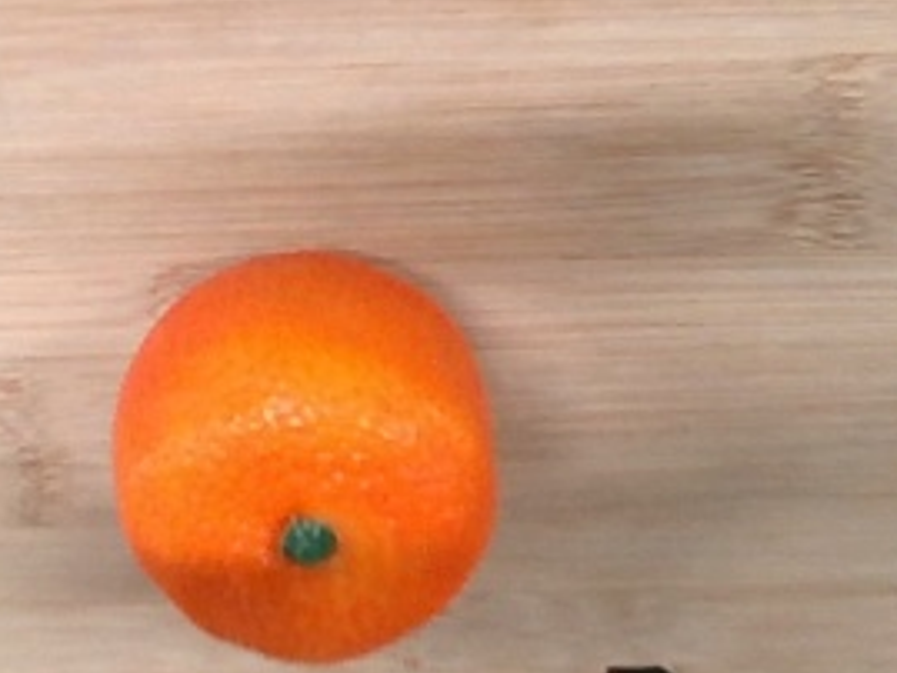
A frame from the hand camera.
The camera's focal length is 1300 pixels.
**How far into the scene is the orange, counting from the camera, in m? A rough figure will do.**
0.20

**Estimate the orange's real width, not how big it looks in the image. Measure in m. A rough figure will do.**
0.06

